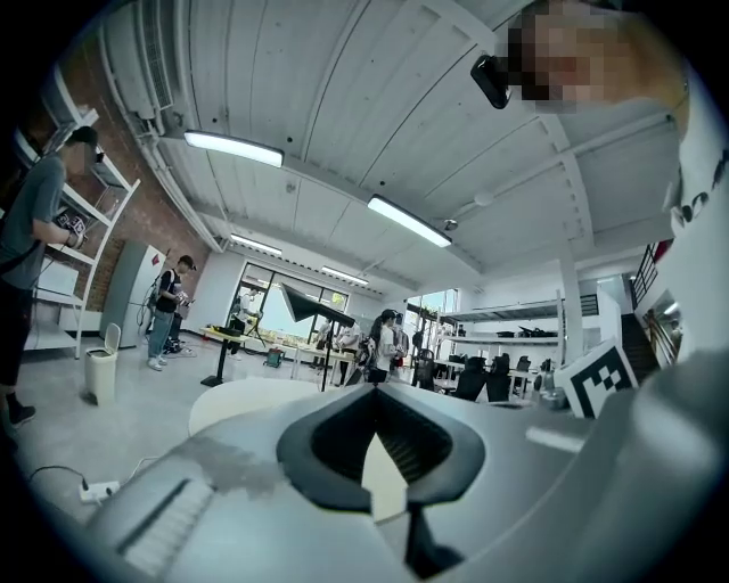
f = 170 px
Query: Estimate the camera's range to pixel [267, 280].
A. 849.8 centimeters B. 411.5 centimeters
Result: B
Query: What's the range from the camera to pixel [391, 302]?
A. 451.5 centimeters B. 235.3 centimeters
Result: A
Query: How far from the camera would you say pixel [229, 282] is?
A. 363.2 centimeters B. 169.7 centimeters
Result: A
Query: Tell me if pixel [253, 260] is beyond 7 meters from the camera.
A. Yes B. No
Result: B
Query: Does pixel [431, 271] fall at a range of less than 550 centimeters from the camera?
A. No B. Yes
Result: B
